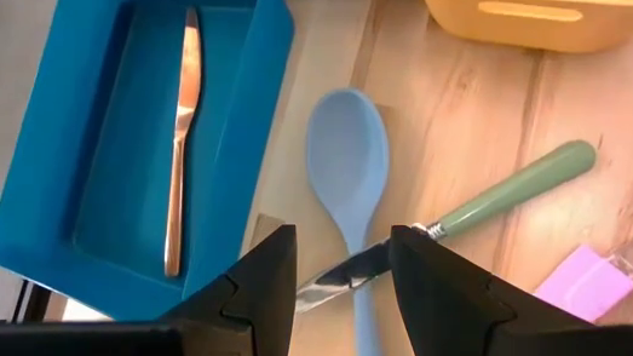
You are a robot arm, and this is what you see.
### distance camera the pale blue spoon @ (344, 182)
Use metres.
The depth is 0.263 metres.

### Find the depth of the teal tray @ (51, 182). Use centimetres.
Close to 32.2 centimetres.

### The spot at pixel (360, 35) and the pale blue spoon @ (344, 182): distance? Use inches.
approx 4.4 inches

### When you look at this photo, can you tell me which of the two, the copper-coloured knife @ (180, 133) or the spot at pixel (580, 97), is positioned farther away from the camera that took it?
The copper-coloured knife @ (180, 133), I'd say.

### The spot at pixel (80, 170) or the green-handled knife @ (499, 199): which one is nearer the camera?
Looks like the green-handled knife @ (499, 199).

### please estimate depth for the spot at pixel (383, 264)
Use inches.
It's 9.7 inches away.

